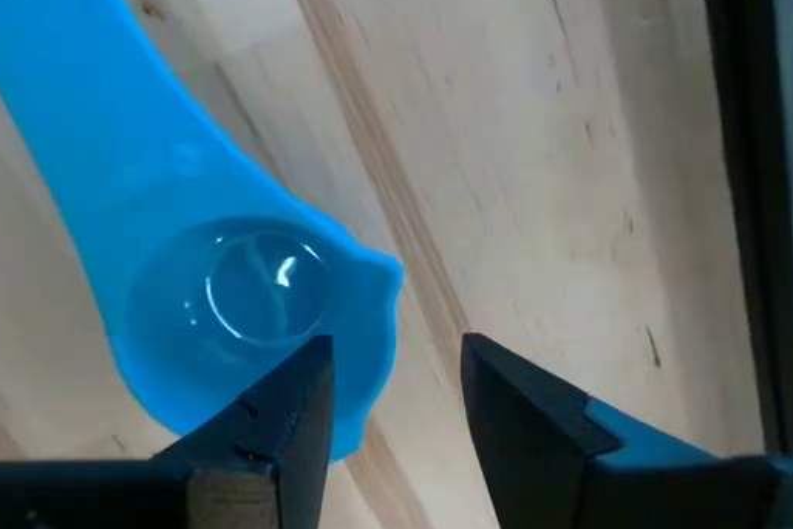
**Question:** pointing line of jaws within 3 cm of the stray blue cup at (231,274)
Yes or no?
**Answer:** No.

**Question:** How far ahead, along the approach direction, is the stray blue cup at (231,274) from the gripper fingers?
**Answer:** Around 32 mm.

